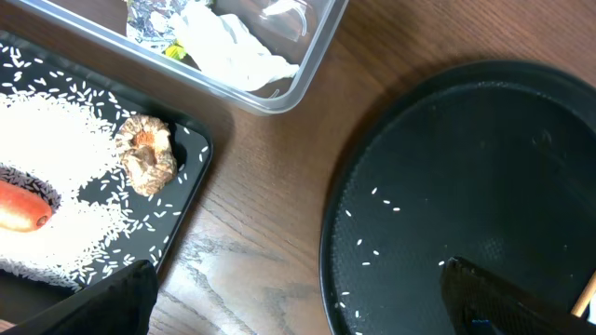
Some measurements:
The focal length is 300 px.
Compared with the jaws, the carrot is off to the left.
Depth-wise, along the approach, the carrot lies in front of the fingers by 12.0 cm.
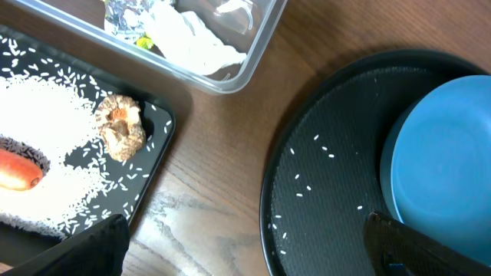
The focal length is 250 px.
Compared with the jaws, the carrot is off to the left.
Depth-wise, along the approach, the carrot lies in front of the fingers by 12.0 cm.
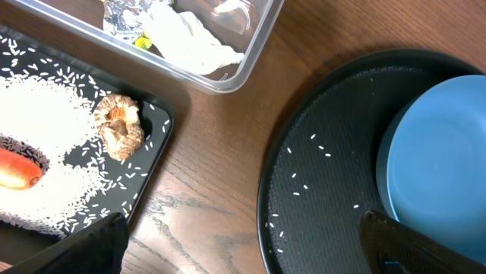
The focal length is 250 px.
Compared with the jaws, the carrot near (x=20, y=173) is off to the left.
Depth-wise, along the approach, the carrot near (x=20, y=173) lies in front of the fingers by 12.0 cm.
